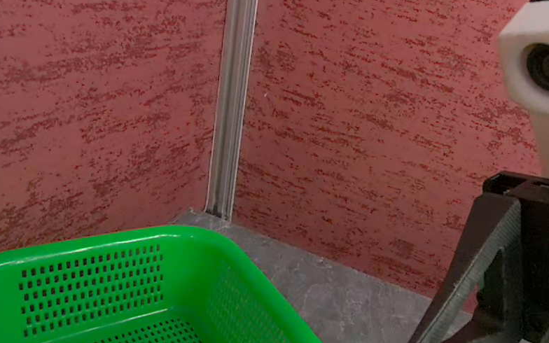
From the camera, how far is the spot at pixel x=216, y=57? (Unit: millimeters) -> ~788 millimeters
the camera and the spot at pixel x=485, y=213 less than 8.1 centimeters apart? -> No
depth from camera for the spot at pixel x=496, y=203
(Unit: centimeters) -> ~18.1 centimeters
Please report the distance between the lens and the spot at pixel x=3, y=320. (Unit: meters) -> ~0.541 meters
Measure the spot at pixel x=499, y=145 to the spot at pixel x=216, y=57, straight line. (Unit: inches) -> ~17.8 inches
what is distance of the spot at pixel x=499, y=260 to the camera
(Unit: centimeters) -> ~18.0 centimeters
